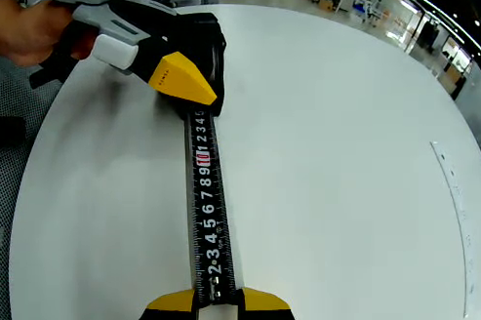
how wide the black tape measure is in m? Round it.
0.02 m
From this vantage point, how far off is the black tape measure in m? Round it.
0.11 m
